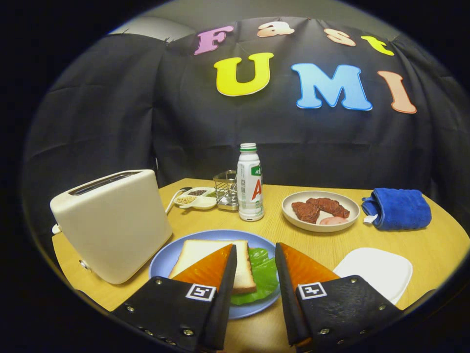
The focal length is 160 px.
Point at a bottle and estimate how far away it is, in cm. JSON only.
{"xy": [250, 183], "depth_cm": 36.6}
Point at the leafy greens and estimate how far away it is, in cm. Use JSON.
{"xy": [262, 274], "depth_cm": 18.5}
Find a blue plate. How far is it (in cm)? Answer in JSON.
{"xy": [166, 254], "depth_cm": 22.2}
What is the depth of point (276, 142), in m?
0.695
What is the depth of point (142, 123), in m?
0.799
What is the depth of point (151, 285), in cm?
5.6
